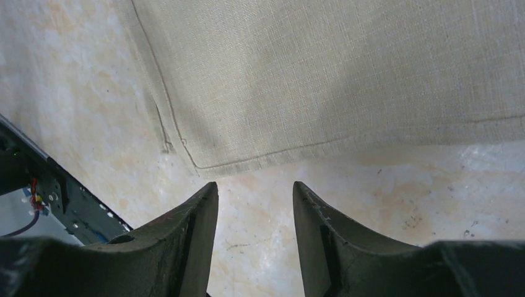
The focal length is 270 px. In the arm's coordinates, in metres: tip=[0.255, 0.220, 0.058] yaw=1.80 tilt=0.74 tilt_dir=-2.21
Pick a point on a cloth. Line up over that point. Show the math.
Cloth: at (288, 80)
Where the gripper would land: (288, 162)
Error right in the image ≈ -0.001 m
Error up in the image ≈ 0.055 m
Image right, in the arm's axes = (cos(yaw), sin(yaw)) = (cos(1.80), sin(1.80)) = (-0.227, 0.974)
Image up, in the arm's axes = (-sin(yaw), cos(yaw)) = (-0.974, -0.227)
Move = error right × image right + error up × image up = -0.001 × (-0.227, 0.974) + 0.055 × (-0.974, -0.227) = (-0.053, -0.013) m
Goal = tip + move = (0.255, 0.220) + (-0.053, -0.013) = (0.202, 0.207) m
Distance to move = √((-0.053)² + (-0.013)²) = 0.055 m
Lined up before the move (within 0.02 m)? 0.055 ≥ 0.02, so no
